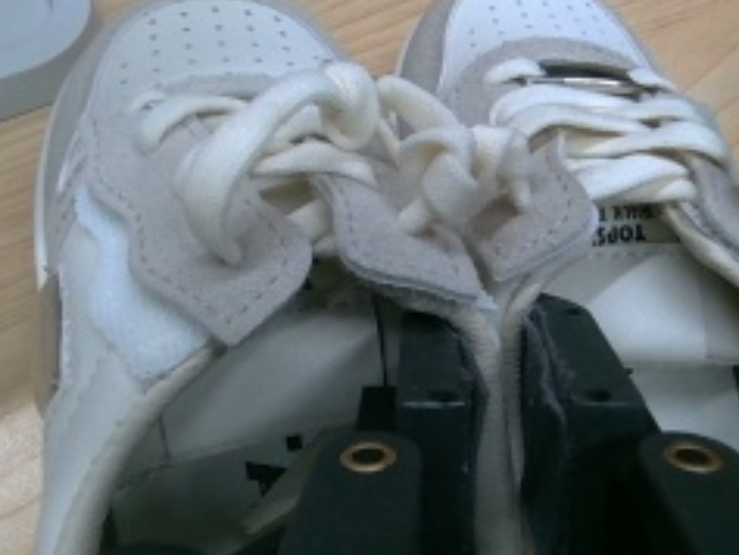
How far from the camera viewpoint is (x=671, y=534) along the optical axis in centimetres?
5.8

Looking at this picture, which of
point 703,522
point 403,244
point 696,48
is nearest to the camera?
point 703,522

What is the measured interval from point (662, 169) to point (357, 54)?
11.4 cm

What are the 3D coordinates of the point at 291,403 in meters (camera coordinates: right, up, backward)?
(-0.010, -0.017, -0.093)

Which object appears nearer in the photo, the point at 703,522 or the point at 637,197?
the point at 703,522

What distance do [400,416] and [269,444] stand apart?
0.087 feet

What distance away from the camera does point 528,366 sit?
8.9cm

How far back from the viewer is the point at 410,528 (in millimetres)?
59

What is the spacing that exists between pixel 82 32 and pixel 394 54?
81 millimetres

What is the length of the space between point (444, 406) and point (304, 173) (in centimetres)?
3.7

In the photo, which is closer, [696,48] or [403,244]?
[403,244]

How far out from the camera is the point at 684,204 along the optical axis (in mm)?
103

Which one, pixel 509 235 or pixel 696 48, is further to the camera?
pixel 696 48

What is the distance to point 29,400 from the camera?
150mm

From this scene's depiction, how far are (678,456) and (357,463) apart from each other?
3.4cm

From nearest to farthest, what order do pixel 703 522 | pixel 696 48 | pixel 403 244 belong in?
1. pixel 703 522
2. pixel 403 244
3. pixel 696 48

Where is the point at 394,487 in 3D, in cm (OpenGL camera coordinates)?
(0.2, -2.0, -6.5)

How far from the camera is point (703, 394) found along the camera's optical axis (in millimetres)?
110

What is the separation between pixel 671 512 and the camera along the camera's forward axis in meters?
0.059

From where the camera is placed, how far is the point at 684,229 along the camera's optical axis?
0.338ft

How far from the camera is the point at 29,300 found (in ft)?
0.526

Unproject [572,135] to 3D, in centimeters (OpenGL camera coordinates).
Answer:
(3.3, 2.3, -10.8)
